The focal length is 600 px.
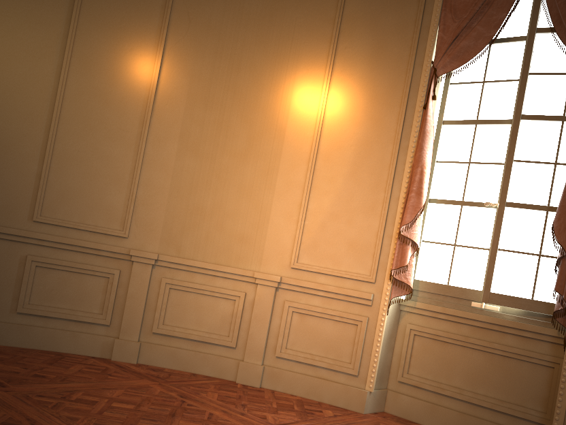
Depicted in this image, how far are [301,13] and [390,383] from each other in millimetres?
3045

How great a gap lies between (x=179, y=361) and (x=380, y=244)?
186 centimetres

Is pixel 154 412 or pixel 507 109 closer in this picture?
pixel 154 412

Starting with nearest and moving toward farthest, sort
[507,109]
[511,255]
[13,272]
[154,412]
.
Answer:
[154,412]
[511,255]
[507,109]
[13,272]

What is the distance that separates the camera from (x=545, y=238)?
3956 millimetres

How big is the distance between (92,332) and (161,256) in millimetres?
804

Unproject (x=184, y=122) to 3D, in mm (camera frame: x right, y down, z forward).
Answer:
(-790, -718, 5012)

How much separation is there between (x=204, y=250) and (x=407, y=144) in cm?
182

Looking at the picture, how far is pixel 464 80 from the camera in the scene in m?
4.66

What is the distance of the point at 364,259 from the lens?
457 cm

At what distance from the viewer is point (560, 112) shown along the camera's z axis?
405cm

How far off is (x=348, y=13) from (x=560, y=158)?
203 cm

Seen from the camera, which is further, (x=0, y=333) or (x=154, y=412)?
(x=0, y=333)

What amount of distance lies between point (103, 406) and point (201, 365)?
1374mm

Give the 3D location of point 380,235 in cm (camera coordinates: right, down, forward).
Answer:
(74, 18, 452)

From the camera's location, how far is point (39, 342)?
4.73 meters

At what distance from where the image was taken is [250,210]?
16.1ft

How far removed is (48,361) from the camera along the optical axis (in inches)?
172

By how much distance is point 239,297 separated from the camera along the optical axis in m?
4.83

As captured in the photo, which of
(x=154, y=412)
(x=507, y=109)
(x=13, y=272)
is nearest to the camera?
(x=154, y=412)

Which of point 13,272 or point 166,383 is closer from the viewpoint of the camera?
point 166,383

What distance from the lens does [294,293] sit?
474 centimetres

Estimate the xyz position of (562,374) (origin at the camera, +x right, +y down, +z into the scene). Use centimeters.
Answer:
(170, 98, 352)
